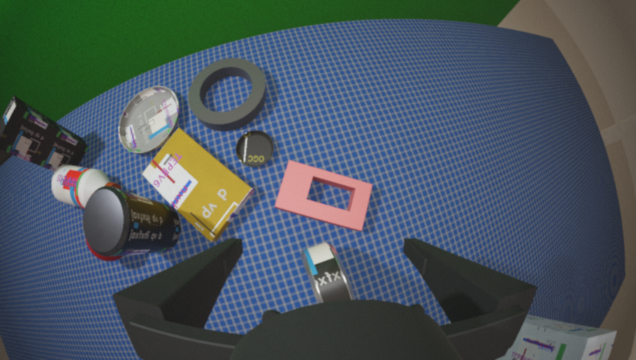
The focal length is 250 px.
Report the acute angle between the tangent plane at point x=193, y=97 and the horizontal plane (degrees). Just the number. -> 0
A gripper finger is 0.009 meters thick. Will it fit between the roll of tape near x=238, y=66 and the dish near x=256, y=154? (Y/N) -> Y
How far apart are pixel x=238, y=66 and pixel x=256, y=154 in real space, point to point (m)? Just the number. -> 0.134
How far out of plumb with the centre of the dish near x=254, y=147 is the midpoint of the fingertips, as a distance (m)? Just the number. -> 0.135
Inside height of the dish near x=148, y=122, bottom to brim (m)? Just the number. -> 0.014
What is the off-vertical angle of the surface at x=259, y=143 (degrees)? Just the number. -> 90
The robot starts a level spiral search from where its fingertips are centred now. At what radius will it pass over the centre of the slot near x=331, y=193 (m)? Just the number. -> 0.062
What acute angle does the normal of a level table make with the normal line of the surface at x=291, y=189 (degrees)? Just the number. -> 0
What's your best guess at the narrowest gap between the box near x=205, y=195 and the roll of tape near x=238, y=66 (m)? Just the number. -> 0.026
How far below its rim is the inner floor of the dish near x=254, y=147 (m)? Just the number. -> 0.008
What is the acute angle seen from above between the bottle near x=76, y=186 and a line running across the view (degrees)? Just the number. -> 5
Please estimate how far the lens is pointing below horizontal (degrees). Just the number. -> 76
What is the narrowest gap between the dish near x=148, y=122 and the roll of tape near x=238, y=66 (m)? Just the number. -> 0.018
